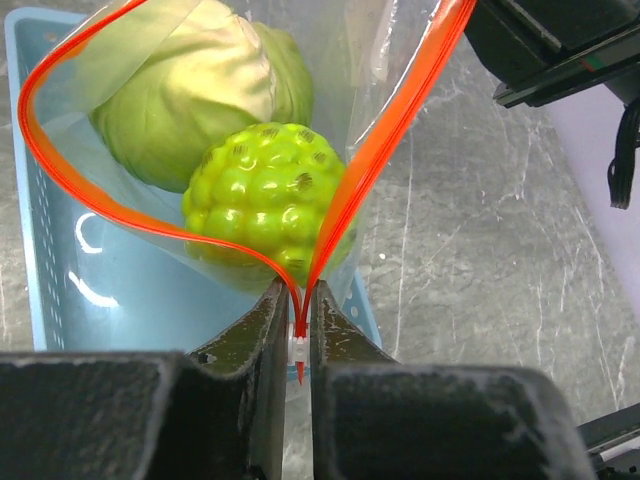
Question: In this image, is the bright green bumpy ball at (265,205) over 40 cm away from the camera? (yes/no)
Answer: No

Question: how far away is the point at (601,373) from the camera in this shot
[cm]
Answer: 53.0 cm

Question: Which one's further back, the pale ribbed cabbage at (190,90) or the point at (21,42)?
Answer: The point at (21,42)

